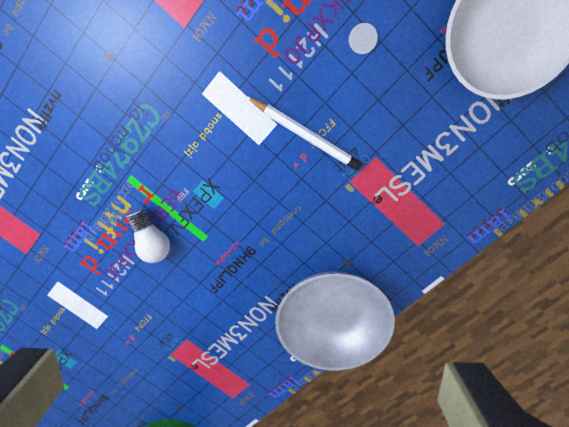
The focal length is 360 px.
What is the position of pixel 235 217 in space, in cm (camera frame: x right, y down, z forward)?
(-4.6, 0.4, 33.2)

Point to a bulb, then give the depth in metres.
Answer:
[148, 237], 0.316 metres

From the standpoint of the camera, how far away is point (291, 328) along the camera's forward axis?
357 millimetres

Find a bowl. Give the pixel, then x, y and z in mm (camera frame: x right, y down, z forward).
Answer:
(334, 321), at (50, 109, 365)

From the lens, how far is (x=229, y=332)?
15.00 inches

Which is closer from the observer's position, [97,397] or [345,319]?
[345,319]

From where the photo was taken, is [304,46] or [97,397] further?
[97,397]

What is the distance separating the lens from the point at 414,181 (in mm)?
314

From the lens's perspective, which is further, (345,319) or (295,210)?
(345,319)

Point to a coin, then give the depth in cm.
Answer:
[363, 38], 27.3 cm

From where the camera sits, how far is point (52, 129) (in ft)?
1.012

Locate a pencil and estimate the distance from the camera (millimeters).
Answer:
(307, 134), 294 millimeters

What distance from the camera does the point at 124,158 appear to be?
316 millimetres

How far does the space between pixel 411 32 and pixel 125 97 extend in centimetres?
23.1

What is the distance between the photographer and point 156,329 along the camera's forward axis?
0.384 meters

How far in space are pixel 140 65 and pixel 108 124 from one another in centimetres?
5.7

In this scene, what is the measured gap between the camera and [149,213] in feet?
1.097

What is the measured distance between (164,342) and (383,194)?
0.911ft

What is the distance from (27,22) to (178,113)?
13.3 cm

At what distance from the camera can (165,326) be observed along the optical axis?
38.2cm

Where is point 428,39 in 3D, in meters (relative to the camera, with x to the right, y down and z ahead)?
(0.108, -0.130, 0.273)
